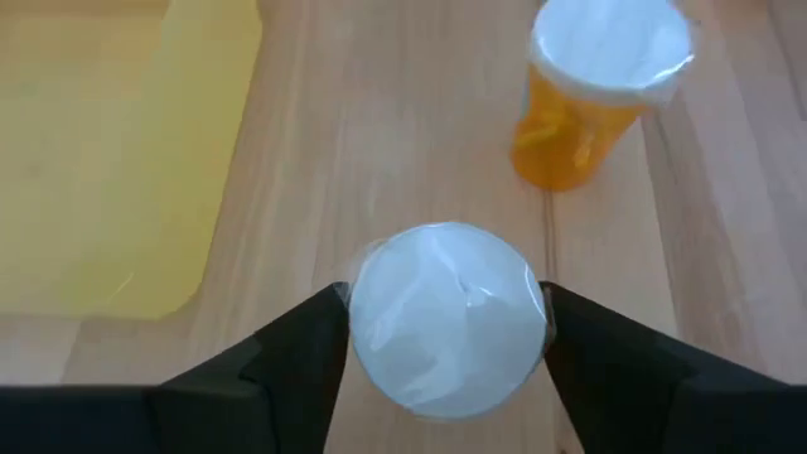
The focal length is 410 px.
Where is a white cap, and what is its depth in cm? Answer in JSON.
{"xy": [447, 302], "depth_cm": 8.8}
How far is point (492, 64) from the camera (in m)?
0.20
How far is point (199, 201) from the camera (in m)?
0.17
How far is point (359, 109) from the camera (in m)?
0.20
